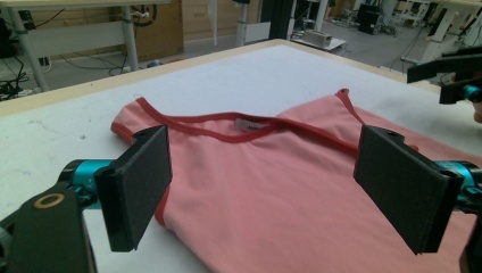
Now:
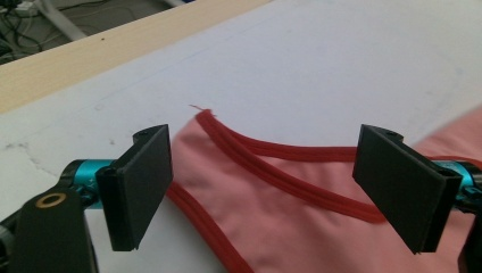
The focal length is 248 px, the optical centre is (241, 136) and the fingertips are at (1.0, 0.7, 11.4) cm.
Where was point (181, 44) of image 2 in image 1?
[137, 82]
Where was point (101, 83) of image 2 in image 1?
[87, 98]
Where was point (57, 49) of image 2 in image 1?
[59, 90]
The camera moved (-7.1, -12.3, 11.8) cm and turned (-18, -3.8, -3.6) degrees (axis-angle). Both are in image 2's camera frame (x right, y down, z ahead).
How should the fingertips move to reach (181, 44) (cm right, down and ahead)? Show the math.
Match in image 1: (137, 82)
Lens distortion: small
Corrected for the turn = (137, 82) rotated by (18, 3.8, 3.6) degrees = (150, -13)
Shift in y = -13 − 44 = -57 px
Pixels from centre = -13 − 136 = -149 px
Depth = (focal length × move down − pixels from centre × move ahead) ÷ shift = (248 × (-12.3) − (-149) × 11.8) ÷ (-57) = (-3050.4 − (-1758.2)) ÷ (-57) = -1292.2 ÷ (-57) = 22.7 cm
Right of the camera = (x − centre x) × depth ÷ focal length = (181 − 241) × 22.7 ÷ 248 = -5.5 cm
Down from the camera = (y − centre y) × depth ÷ focal length = (44 − 136) × 22.7 ÷ 248 = -8.4 cm
Offset = (right, down, depth) − fingertips = (-5.5, -8.4, 22.7) − (1.0, 0.7, 11.4) = (-6.5, -9.1, 11.3) cm
Would closing now pinch that exact spot? no
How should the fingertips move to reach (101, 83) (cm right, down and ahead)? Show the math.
Match in image 1: (87, 98)
Lens distortion: small
Corrected for the turn = (87, 98) rotated by (18, 3.8, 3.6) degrees = (99, 4)
Shift in y = 4 − 83 = -79 px
Pixels from centre = 4 − 136 = -132 px
Depth = (focal length × move down − pixels from centre × move ahead) ÷ shift = (248 × (-12.3) − (-132) × 11.8) ÷ (-79) = (-3050.4 − (-1557.6)) ÷ (-79) = -1492.8 ÷ (-79) = 18.9 cm
Right of the camera = (x − centre x) × depth ÷ focal length = (101 − 241) × 18.9 ÷ 248 = -10.7 cm
Down from the camera = (y − centre y) × depth ÷ focal length = (83 − 136) × 18.9 ÷ 248 = -4.0 cm
Offset = (right, down, depth) − fingertips = (-10.7, -4.0, 18.9) − (1.0, 0.7, 11.4) = (-11.7, -4.7, 7.5) cm
Would closing now pinch that exact spot? no
